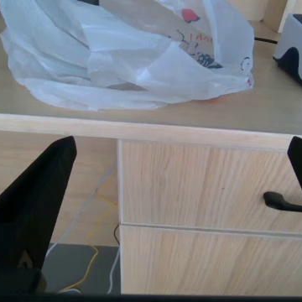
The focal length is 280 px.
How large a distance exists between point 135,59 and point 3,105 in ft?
0.515

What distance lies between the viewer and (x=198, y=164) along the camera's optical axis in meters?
0.281

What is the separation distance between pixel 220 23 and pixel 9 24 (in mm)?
235

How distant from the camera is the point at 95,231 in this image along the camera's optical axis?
3.619 feet

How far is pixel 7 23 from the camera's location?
280 millimetres

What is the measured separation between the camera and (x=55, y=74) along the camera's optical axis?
278 mm

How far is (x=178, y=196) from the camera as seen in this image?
309 millimetres

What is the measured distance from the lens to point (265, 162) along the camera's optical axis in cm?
27.4

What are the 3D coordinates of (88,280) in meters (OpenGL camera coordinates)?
(-0.242, -0.498, -1.049)

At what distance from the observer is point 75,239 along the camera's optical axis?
1149 millimetres

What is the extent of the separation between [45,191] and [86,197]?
931 mm

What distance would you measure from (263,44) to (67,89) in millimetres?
381

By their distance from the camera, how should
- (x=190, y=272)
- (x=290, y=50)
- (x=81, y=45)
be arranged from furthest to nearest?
1. (x=190, y=272)
2. (x=290, y=50)
3. (x=81, y=45)

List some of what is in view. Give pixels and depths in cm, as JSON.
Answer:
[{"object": "black handle", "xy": [283, 201], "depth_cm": 29.2}]

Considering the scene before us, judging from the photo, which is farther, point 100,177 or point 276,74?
point 100,177

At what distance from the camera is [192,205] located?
318mm

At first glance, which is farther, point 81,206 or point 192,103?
point 81,206

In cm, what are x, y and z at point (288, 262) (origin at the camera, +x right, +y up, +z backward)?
(19.3, -15.8, -37.7)
